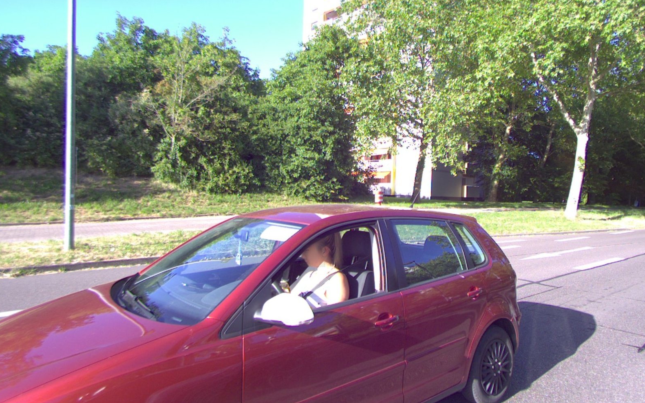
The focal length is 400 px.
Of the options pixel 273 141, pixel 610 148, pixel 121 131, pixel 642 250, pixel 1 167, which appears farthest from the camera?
pixel 610 148

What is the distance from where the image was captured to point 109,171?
1875 cm

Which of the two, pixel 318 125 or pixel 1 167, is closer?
pixel 1 167

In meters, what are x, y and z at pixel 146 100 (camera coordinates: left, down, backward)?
(8.96, -4.95, -21.13)

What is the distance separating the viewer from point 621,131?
3959 cm

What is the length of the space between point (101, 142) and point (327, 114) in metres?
11.4

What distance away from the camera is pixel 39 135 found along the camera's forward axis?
60.2ft

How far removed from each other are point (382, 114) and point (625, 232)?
41.8 feet

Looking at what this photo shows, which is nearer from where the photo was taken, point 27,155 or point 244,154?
point 27,155

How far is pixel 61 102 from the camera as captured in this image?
1926 centimetres

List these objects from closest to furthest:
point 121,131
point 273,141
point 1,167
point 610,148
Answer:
point 1,167 < point 121,131 < point 273,141 < point 610,148

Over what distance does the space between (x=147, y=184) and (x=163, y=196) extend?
4.68 ft

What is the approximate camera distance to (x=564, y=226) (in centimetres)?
1813

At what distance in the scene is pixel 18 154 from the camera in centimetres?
1792

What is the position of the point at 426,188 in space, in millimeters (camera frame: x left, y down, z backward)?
(-11709, -1430, -44753)

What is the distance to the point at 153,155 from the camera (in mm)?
19936

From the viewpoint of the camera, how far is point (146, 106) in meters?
21.0

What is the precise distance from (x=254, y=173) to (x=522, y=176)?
28.0m

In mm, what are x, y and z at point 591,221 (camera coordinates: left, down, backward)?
(-13905, 999, -20219)

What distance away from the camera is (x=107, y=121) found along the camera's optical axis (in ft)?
68.3

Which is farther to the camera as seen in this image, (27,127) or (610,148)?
(610,148)

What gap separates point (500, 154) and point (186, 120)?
1061 inches

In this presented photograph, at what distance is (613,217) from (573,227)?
28.1 ft
